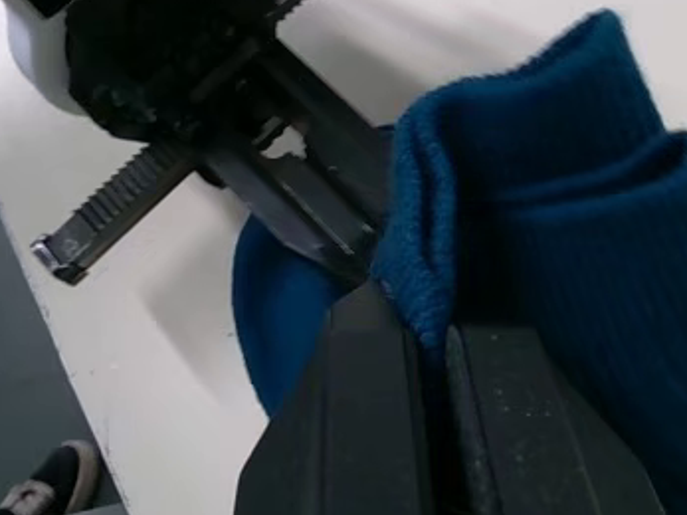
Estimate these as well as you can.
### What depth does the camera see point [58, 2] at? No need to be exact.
~12 cm

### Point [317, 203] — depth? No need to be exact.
~15 cm

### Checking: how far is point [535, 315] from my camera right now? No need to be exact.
~9 cm

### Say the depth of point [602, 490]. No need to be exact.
~6 cm

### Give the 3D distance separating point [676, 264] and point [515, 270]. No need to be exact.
~2 cm

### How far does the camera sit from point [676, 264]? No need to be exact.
~9 cm

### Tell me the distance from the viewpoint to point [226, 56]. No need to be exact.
~16 cm

